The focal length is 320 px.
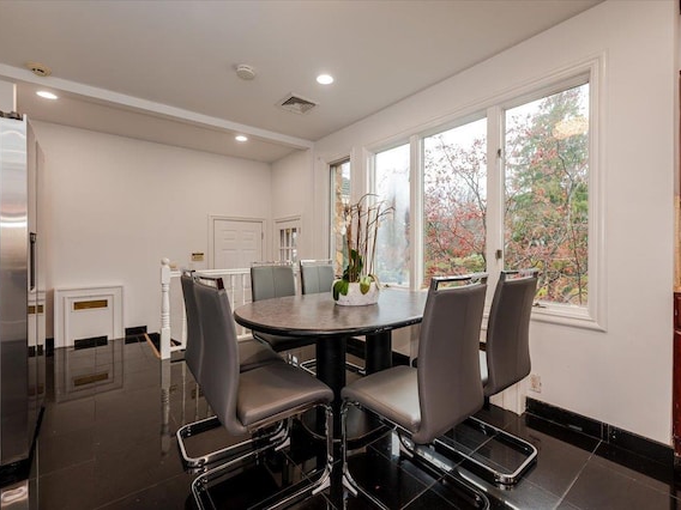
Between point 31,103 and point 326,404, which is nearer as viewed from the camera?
point 326,404

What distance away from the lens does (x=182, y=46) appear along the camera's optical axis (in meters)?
2.52

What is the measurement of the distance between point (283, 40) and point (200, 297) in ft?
6.87

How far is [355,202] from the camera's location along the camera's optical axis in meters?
4.07

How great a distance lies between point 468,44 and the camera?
8.31 feet

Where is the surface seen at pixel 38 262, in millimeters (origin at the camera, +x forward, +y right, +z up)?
(2384, -2228, -57)

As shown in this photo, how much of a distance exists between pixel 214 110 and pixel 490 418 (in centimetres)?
402

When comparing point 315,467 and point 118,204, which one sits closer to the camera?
point 315,467

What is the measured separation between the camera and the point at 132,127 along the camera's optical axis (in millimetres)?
4177

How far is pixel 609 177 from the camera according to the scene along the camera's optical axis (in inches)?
81.3

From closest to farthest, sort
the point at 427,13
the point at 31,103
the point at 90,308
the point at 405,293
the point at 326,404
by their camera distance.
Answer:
1. the point at 326,404
2. the point at 427,13
3. the point at 405,293
4. the point at 31,103
5. the point at 90,308

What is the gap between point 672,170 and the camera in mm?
1829

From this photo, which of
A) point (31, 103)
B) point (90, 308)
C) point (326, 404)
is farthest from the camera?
point (90, 308)

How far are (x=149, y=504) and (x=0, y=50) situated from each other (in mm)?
3430

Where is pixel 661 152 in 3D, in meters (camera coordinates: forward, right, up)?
(1.86, 1.84, 0.59)

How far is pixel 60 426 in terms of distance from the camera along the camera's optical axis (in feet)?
7.14

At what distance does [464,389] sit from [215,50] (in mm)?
2948

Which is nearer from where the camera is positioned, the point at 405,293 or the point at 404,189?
the point at 405,293

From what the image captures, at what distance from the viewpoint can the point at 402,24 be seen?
7.57ft

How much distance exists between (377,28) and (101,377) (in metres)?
3.82

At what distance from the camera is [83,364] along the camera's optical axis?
11.1 feet

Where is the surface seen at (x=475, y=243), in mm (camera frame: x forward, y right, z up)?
(2925, 1215, 103)

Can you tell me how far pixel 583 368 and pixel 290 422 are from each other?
2.02m
